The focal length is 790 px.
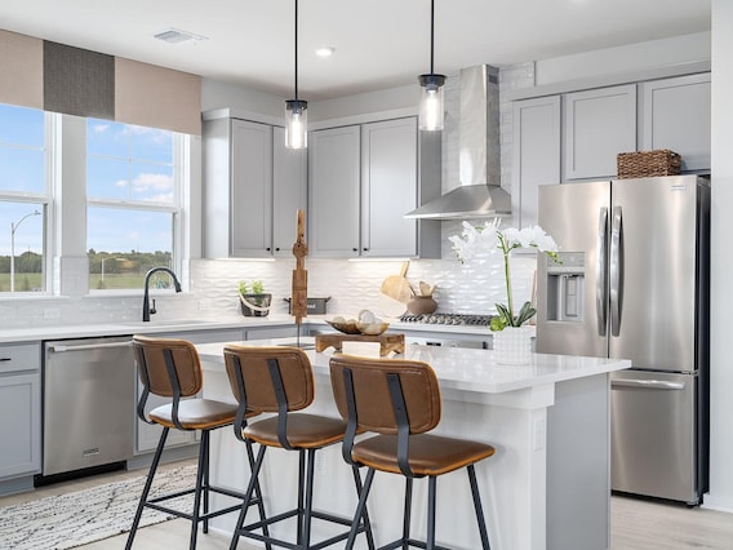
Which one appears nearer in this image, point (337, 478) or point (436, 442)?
point (436, 442)

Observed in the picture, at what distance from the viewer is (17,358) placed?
4.56m

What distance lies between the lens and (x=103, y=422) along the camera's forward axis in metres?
4.99

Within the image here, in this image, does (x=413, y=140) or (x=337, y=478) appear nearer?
(x=337, y=478)

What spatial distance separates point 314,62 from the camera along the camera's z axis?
233 inches

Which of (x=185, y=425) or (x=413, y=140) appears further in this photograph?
(x=413, y=140)

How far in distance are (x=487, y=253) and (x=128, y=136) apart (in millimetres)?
2912

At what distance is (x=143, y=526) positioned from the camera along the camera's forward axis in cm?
399

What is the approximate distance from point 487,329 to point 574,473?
86.6 inches

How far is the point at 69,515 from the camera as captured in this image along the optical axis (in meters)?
4.17

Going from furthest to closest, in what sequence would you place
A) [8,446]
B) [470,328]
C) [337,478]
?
[470,328]
[8,446]
[337,478]

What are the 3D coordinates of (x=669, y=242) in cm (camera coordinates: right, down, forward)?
(172, -19, 454)

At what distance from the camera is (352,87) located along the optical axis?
265 inches

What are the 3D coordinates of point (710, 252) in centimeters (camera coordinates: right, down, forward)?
(198, -13, 460)

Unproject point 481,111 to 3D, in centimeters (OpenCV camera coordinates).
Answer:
(87, -124, 601)

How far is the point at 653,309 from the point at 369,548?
7.70 ft

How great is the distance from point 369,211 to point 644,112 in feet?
7.74

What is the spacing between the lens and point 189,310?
6313 millimetres

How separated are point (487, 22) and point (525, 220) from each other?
55.5 inches

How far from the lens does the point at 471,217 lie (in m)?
6.21

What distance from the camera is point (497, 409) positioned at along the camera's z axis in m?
2.99

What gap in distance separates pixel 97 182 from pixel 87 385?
1641mm

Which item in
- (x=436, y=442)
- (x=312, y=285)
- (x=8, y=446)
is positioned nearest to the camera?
(x=436, y=442)
